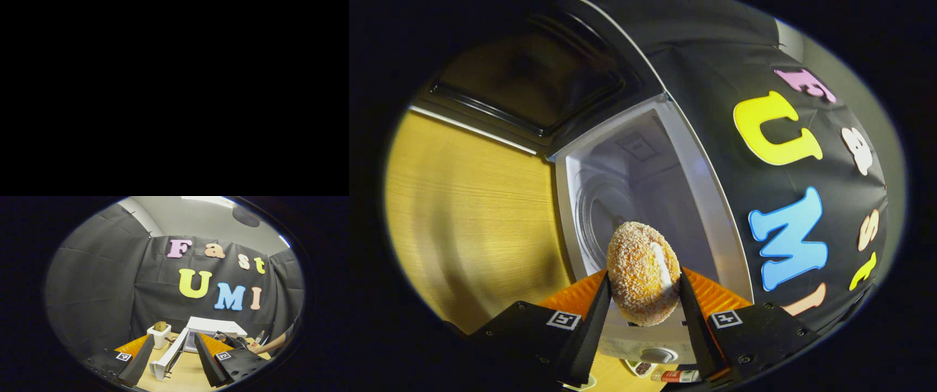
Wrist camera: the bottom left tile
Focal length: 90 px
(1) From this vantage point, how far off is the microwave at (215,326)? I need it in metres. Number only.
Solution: 0.526
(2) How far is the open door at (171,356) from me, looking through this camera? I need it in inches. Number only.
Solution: 9.7
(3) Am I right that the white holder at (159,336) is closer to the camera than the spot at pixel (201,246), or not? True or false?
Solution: true
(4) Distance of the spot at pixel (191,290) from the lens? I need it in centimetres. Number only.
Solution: 88.2
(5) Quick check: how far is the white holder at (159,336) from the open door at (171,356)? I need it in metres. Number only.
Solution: 0.309
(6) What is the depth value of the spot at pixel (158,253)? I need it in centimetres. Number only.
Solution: 96.5
